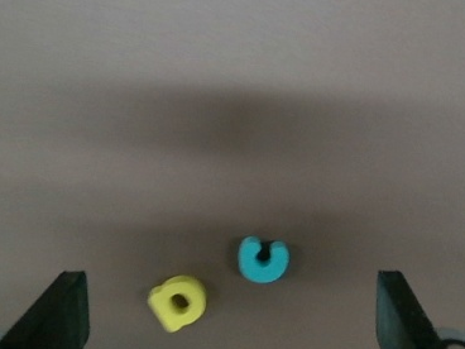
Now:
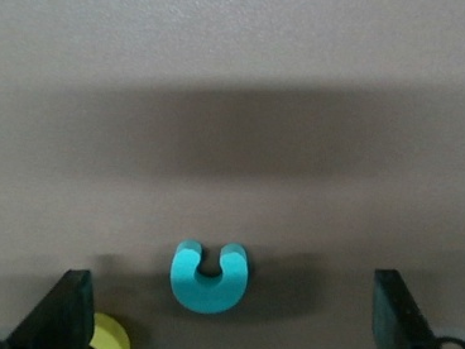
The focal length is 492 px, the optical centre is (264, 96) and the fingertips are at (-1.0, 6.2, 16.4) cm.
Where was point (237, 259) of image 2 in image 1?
[282, 252]
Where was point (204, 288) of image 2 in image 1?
[259, 267]
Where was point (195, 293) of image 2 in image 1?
[254, 270]
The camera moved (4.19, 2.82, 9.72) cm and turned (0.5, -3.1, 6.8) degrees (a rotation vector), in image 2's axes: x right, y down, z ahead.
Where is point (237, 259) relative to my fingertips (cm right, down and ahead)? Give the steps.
Match in image 1: (282, 252)
Lens distortion: small
With the camera's turn undone = (282, 252) rotated by (-0.5, 3.1, -6.8) degrees = (328, 253)
Parallax in x = 328 − 237 = 91 px
Pixels from centre = 328 − 264 = 64 px
Depth = (focal length × move right − pixels from centre × move ahead) / parallax = (492 × 4.19 − 64 × 9.72) / 91 = (2061.48 − 622.08) / 91 = 1439.4 / 91 = 15.8 cm
Right of the camera = (x − centre x) × depth / focal length = (237 − 264) × 15.8 / 492 = -0.9 cm
Down from the camera = (y − centre y) × depth / focal length = (259 − 96) × 15.8 / 492 = 5.2 cm
From the fingertips = (right, down, depth) − fingertips = (-0.9, 5.2, 15.8) − (-1.0, 6.2, 16.4) = (0.1, -1.0, -0.6) cm
Between the fingers? maybe
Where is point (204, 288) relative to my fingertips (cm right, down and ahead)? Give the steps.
Match in image 1: (259, 267)
Lens distortion: small
With the camera's turn undone = (259, 267) rotated by (-0.5, 3.1, -6.8) degrees = (306, 270)
Parallax in x = 306 − 204 = 102 px
Pixels from centre = 306 − 264 = 42 px
Depth = (focal length × move right − pixels from centre × move ahead) / parallax = (492 × 4.19 − 42 × 9.72) / 102 = (2061.48 − 408.24) / 102 = 1653.24 / 102 = 16.2 cm
Right of the camera = (x − centre x) × depth / focal length = (204 − 264) × 16.2 / 492 = -2.0 cm
Down from the camera = (y − centre y) × depth / focal length = (288 − 96) × 16.2 / 492 = 6.3 cm
From the fingertips = (right, down, depth) − fingertips = (-2.0, 6.3, 16.2) − (-1.0, 6.2, 16.4) = (-1.0, 0.1, -0.2) cm
Between the fingers? yes
